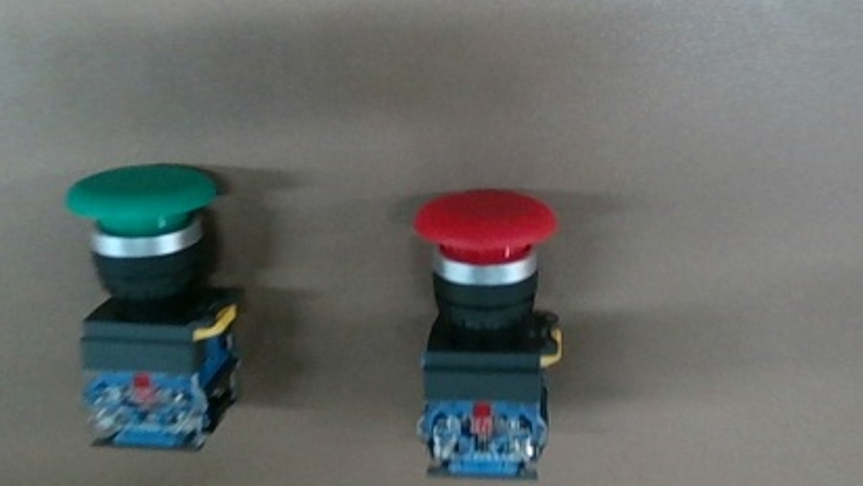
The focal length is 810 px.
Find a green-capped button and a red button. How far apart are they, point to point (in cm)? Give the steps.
Green-capped button: at (143, 200), depth: about 21.9 cm
Red button: at (482, 225), depth: about 22.1 cm
Difference in the image plane: about 9.2 cm
Depth difference = 22.1 - 21.9 = 0.2 cm
Straight-line distance = sqrt(difference in the image plane^2 + depth difference^2) = sqrt(9.2^2 + 0.2^2) = 9.2 cm
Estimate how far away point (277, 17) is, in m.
0.232
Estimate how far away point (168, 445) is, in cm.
23.6
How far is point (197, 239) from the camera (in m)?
0.235
